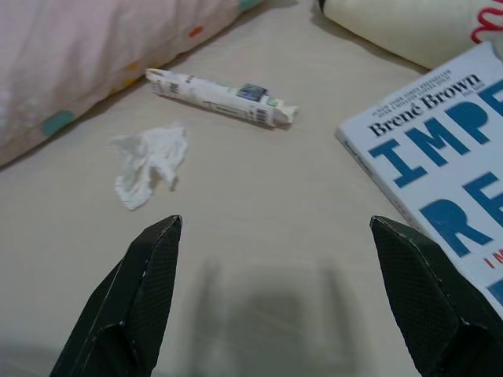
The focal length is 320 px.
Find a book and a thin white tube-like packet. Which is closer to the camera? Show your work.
Book: pixel (428, 143), depth ≈ 24.9 cm
Thin white tube-like packet: pixel (250, 102), depth ≈ 27.8 cm
Comparison: 24.9 < 27.8
Closer: book
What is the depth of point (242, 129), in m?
0.283
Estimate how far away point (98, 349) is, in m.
0.062
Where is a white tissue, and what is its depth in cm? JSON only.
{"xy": [158, 149], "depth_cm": 26.5}
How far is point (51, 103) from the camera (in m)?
0.263
